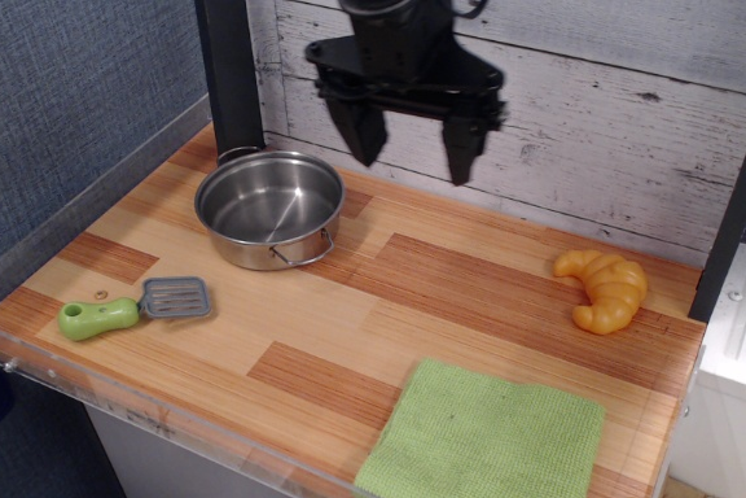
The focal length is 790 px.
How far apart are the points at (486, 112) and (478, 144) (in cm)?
4.1
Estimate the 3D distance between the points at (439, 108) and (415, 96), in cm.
1.5
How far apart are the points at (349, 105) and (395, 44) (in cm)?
5.5
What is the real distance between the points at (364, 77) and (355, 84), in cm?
2.4
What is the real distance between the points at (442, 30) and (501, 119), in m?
0.050
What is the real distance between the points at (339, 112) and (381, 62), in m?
0.046
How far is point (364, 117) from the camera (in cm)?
41.1
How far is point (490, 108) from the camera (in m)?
0.364
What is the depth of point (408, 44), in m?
0.342
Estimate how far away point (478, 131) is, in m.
0.378
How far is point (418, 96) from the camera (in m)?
0.382
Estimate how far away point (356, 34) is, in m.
0.349
